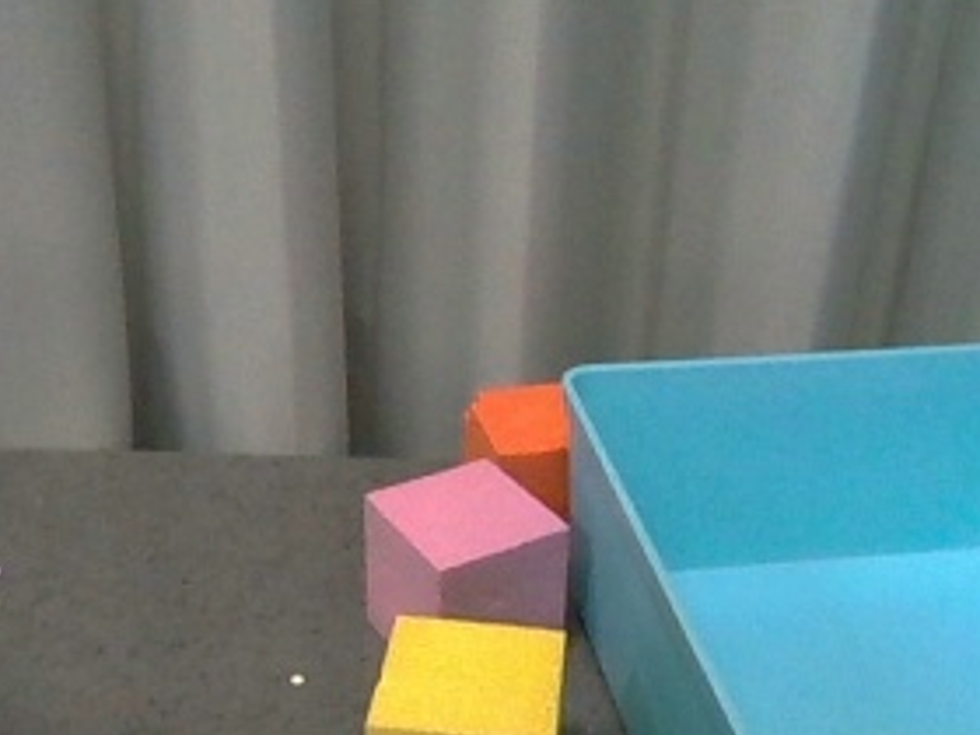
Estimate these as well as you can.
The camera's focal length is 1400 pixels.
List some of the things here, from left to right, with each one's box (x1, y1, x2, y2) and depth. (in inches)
- pink cube: [364, 458, 570, 634], 20.1 in
- orange cube: [466, 382, 570, 518], 23.3 in

